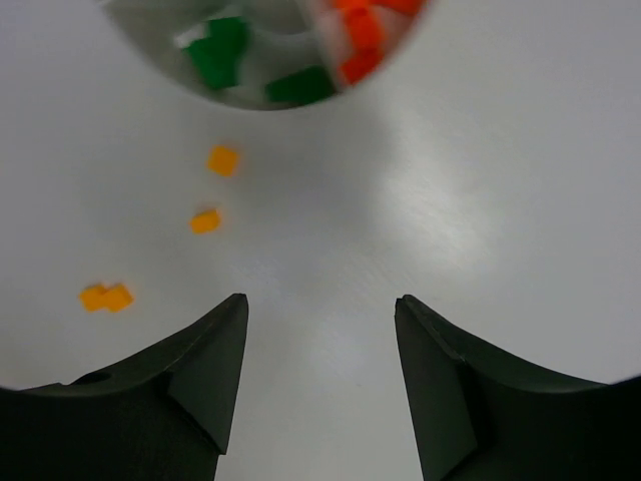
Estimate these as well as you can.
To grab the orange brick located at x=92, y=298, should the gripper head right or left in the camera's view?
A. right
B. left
B
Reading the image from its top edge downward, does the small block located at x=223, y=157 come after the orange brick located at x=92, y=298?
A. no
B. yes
A
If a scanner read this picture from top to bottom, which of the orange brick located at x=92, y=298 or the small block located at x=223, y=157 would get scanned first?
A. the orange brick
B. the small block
B
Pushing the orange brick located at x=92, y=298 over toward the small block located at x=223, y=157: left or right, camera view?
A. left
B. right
B
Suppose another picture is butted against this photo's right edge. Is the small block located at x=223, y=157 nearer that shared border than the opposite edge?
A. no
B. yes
A
